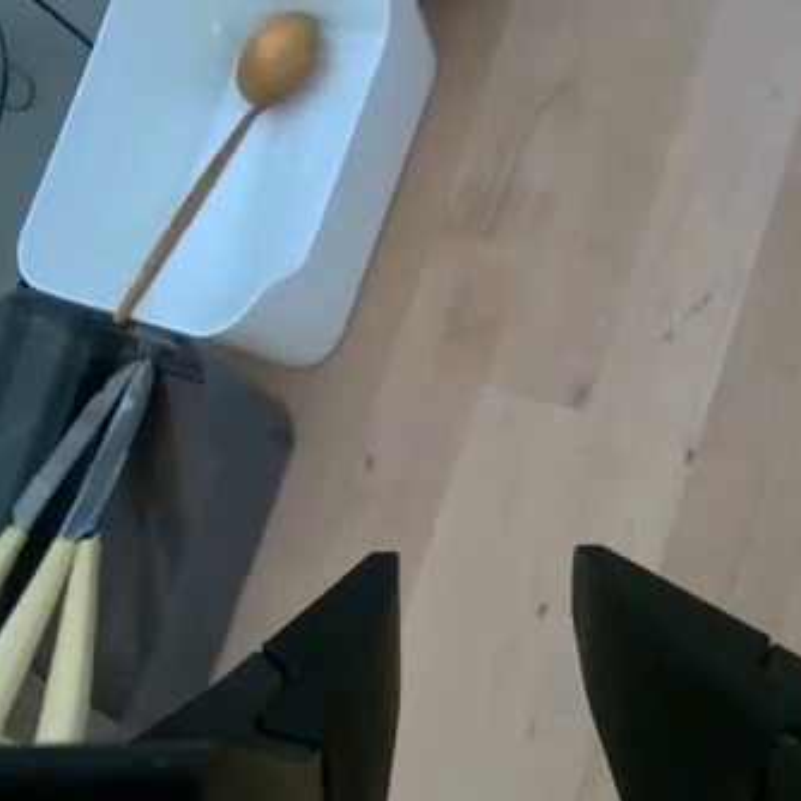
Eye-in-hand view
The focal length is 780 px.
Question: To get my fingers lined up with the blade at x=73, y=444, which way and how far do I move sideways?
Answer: 174 mm to the left

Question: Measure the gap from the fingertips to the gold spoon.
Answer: 362 mm

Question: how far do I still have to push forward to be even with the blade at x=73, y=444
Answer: 257 mm

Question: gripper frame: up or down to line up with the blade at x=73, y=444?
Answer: down

